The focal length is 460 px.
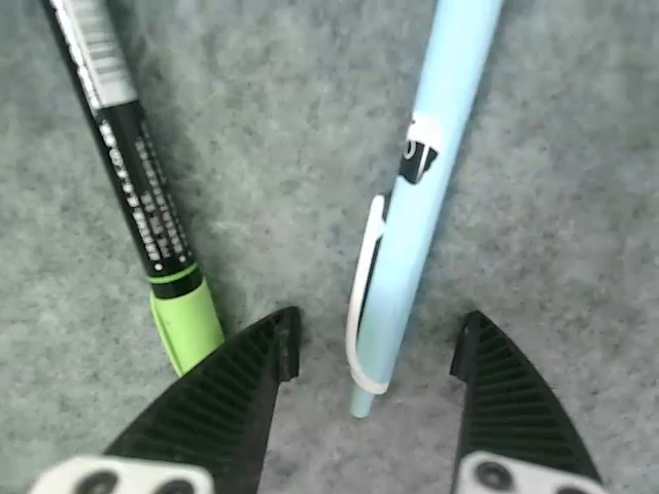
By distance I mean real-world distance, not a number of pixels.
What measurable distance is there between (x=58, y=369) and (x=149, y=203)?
57 mm

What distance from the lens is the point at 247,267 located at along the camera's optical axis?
0.365 feet

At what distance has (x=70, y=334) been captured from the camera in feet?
0.378

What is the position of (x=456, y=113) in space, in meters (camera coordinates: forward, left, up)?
(0.095, -0.024, 0.027)

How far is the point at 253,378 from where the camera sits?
0.327ft

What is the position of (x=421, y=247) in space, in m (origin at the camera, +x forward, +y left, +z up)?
(0.107, -0.019, 0.000)

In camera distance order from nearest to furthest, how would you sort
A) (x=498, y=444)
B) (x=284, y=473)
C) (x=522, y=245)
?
(x=498, y=444), (x=522, y=245), (x=284, y=473)

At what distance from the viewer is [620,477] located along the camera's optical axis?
14.4cm

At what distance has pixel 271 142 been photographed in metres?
0.101

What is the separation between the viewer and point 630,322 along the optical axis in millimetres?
123

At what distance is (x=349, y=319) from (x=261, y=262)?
2.6cm

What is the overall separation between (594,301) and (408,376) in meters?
0.052

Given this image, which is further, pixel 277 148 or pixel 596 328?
pixel 596 328

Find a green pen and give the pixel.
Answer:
(124,155)

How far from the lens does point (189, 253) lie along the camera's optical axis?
0.105 metres

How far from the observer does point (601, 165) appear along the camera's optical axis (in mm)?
108

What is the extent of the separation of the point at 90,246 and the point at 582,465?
10.9cm

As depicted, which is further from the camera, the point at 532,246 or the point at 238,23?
the point at 532,246

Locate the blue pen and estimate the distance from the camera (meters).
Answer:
(444, 124), 0.096 meters
